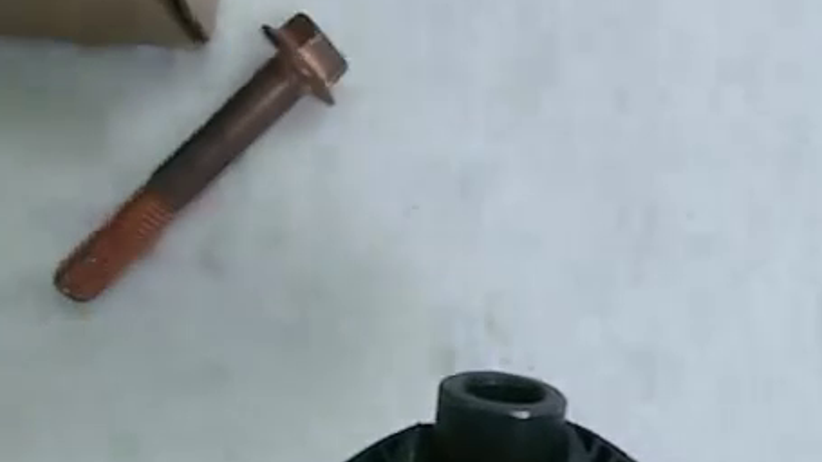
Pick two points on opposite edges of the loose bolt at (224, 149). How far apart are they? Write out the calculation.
True size ≈ 7.4 cm
Opposite edges: (101, 293), (325, 33)
Size in the image = sqrt((325 - 101)^2 + (293 - 33)^2) = 343 px
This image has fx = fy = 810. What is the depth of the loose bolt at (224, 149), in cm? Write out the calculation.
Depth = focal length * true size / size in the image = 810 * 7.4 / 343 = 17.5 cm
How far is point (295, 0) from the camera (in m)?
0.183
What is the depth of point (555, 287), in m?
0.185
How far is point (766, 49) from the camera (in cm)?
18.8
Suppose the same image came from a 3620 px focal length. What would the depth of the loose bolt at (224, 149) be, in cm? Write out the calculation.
Depth = focal length * true size / size in the image = 3620 * 7.4 / 343 = 78.1 cm
